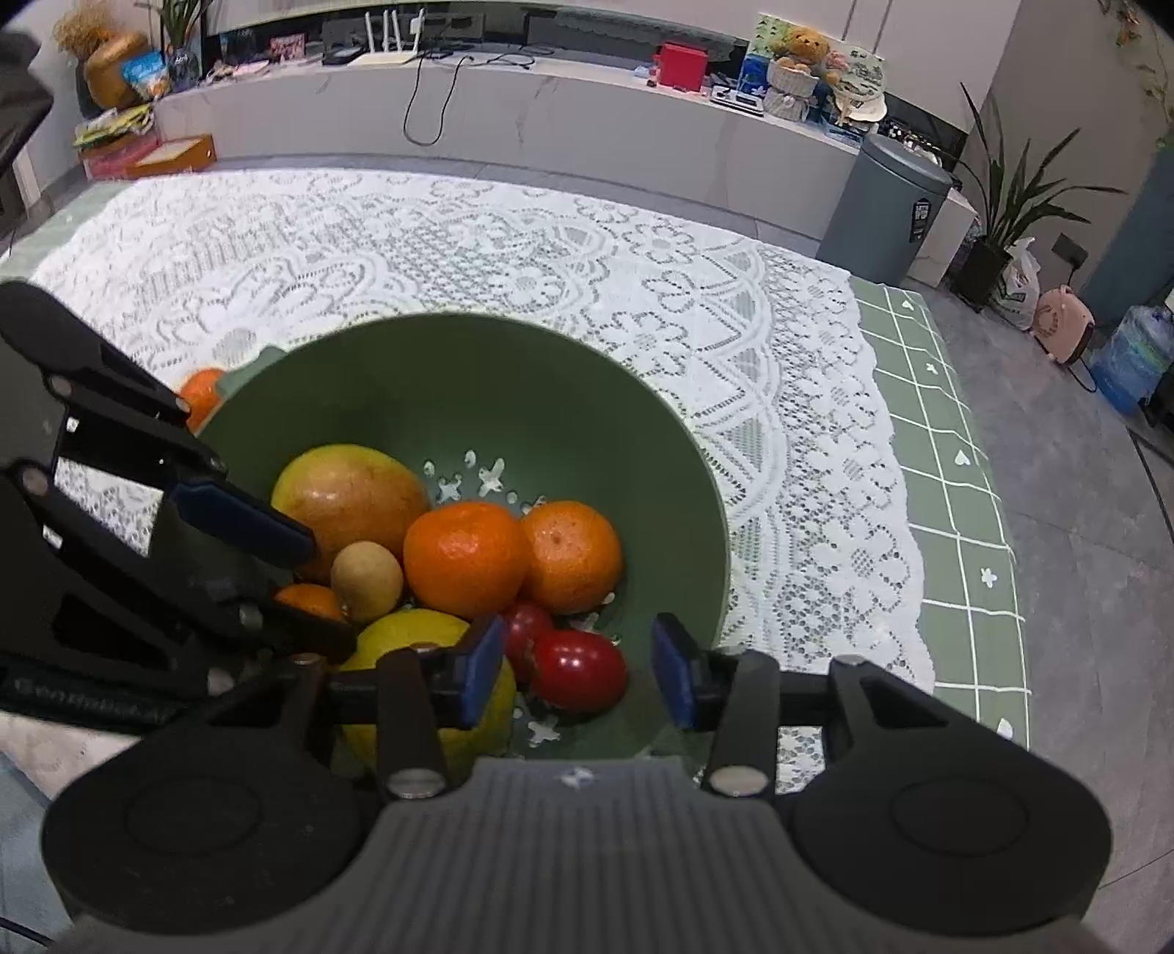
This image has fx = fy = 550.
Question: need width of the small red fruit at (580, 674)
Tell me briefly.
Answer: Looks like 3.3 centimeters.

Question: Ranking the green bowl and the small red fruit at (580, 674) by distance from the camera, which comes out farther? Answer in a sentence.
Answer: The farther one is the green bowl.

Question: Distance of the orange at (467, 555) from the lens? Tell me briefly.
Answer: Somewhere near 18.1 centimeters.

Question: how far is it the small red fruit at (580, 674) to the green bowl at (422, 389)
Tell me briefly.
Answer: approx 14.1 centimeters

